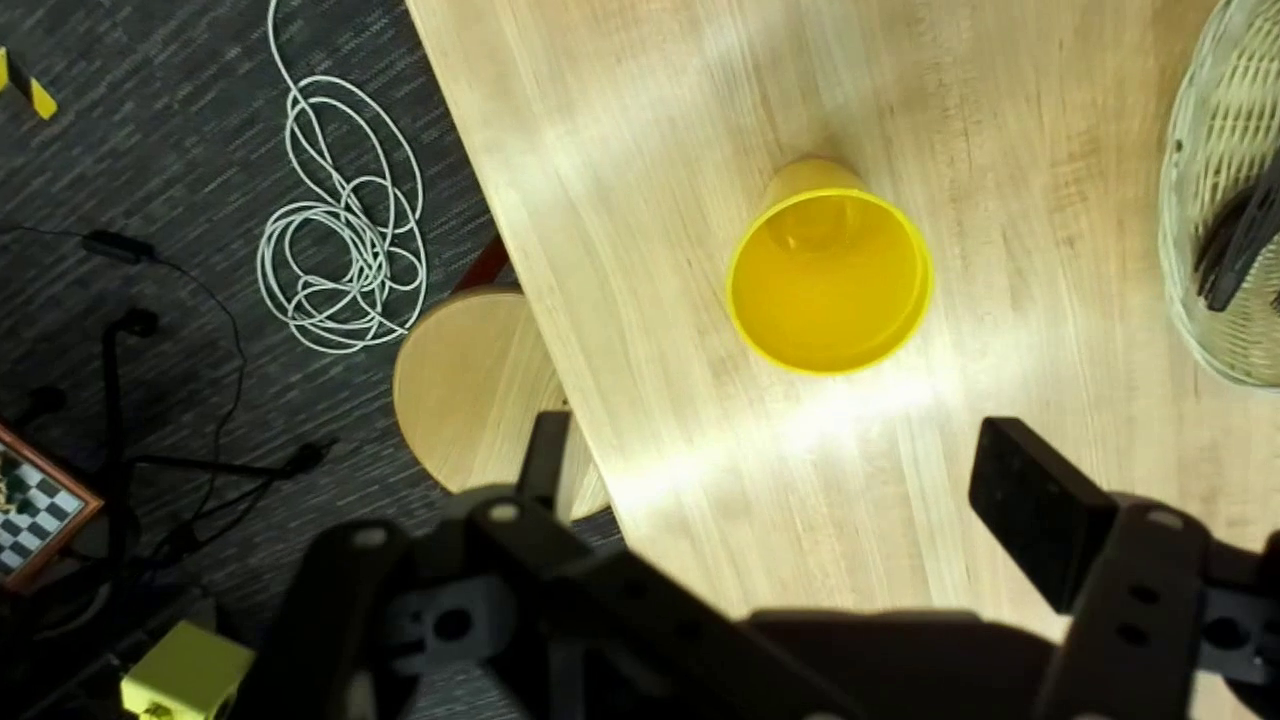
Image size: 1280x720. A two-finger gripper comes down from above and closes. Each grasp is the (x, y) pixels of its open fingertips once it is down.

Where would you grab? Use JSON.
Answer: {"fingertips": [[825, 217], [838, 143]]}

